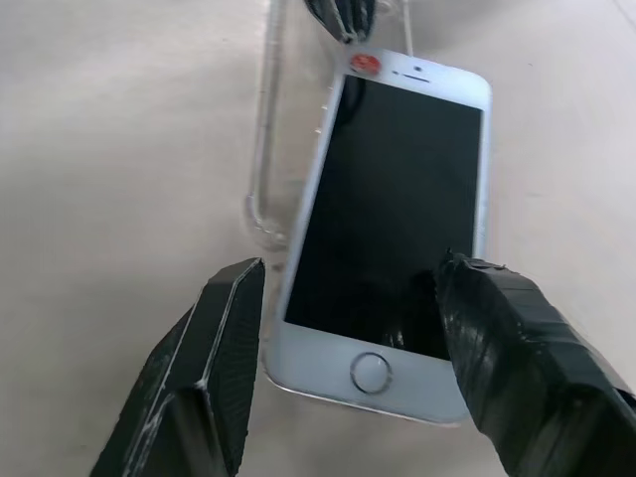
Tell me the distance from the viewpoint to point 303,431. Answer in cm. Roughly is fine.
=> 10 centimetres
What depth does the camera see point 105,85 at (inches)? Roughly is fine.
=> 5 inches
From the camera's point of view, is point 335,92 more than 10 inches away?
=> No
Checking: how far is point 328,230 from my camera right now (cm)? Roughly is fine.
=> 11 centimetres
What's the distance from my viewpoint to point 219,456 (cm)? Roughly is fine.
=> 7 centimetres
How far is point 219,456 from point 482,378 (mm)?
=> 50 millimetres
